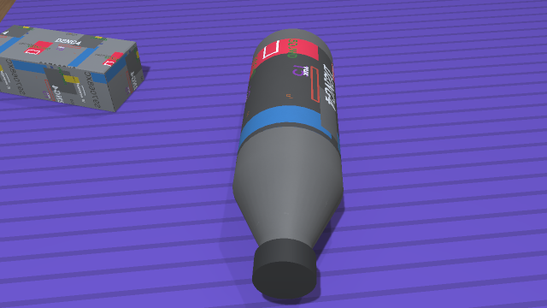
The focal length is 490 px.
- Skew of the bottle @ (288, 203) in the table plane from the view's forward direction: 4 degrees
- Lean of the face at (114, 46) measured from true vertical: 90 degrees
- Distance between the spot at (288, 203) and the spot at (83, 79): 21 cm
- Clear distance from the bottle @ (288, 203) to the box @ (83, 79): 10 cm
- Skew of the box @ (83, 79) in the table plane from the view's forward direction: 73 degrees
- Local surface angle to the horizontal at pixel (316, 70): 33 degrees
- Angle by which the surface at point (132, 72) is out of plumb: 0 degrees
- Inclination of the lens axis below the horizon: 41 degrees
